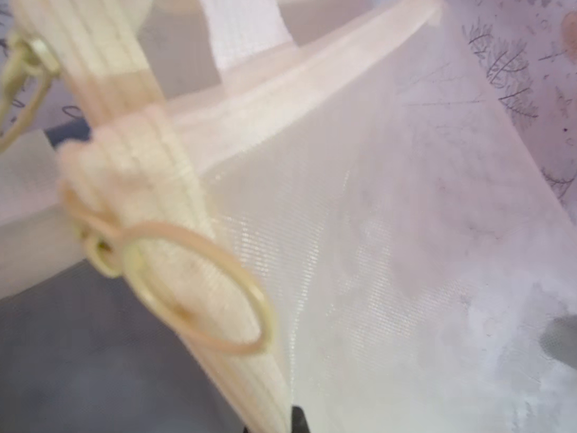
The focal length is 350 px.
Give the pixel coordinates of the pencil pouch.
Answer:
(416,247)

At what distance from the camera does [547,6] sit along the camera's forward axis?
0.213m

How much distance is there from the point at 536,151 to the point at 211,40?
193mm

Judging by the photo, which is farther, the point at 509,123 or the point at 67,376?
the point at 509,123

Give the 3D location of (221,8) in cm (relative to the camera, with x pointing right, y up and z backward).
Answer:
(-2.2, 6.2, -11.4)

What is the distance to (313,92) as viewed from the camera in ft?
0.420

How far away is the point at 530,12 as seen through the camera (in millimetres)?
205

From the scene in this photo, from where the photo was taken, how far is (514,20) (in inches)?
7.80

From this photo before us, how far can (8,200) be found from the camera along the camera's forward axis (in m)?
0.090

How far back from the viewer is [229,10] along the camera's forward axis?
0.115 meters

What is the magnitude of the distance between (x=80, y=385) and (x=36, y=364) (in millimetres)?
13

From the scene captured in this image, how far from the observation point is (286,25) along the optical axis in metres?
0.127

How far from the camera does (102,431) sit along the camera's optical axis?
9.9 cm

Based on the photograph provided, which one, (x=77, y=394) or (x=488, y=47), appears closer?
(x=77, y=394)

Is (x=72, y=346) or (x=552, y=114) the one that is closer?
(x=72, y=346)

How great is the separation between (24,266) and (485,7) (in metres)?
0.227

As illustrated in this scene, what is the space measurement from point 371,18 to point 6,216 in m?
0.144

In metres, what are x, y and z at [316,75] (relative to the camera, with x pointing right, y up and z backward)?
(0.010, 0.048, -0.130)
